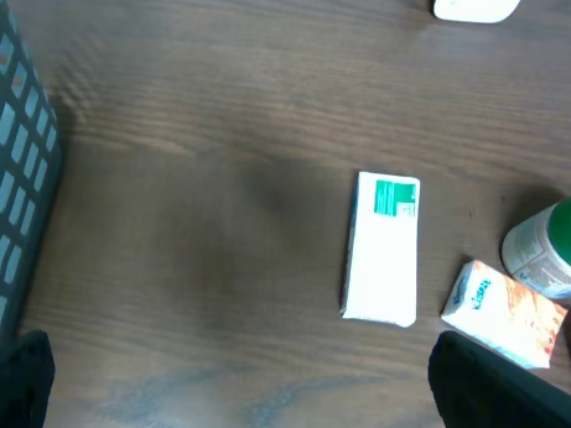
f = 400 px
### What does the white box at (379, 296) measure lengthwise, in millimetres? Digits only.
121

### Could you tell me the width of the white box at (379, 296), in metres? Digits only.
0.051

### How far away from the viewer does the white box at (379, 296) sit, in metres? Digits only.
0.302

